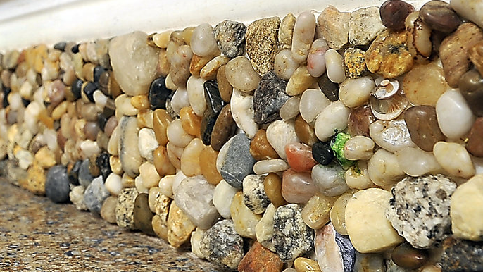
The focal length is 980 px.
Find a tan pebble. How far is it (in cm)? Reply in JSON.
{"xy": [370, 221], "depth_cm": 38.1}
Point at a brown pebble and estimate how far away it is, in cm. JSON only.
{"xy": [262, 44], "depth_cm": 43.3}
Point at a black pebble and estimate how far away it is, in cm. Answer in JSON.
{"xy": [158, 94], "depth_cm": 50.5}
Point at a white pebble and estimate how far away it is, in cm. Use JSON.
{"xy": [303, 36], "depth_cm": 41.1}
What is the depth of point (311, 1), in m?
0.436
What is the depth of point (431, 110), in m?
0.366
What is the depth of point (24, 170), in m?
0.655
